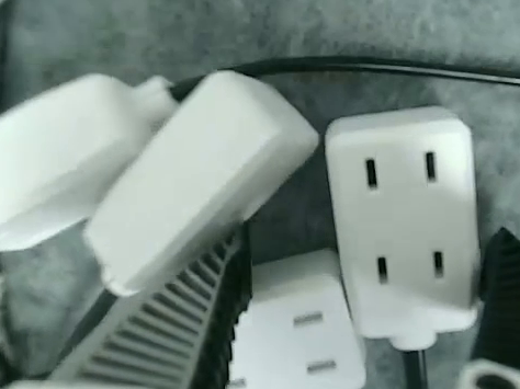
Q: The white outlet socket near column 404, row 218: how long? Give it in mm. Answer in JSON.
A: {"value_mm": 56}
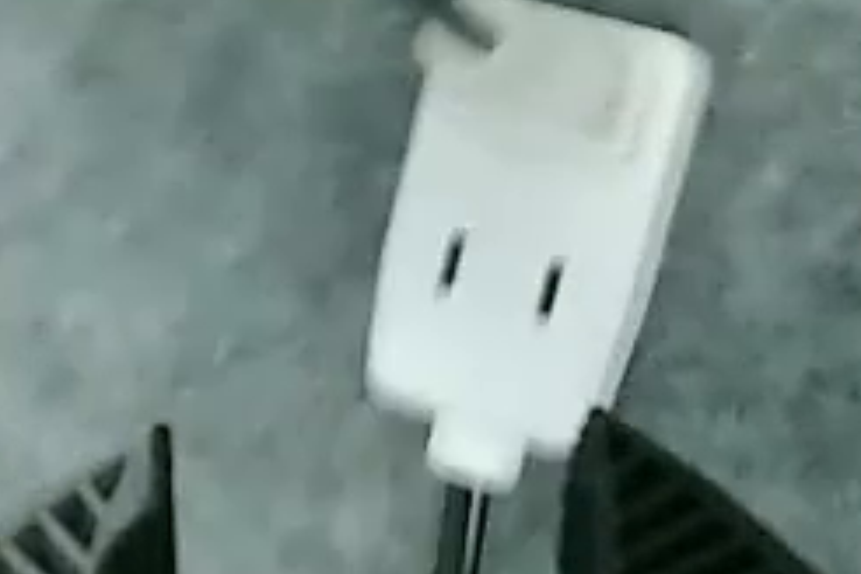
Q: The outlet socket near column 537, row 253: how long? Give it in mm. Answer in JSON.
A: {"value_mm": 59}
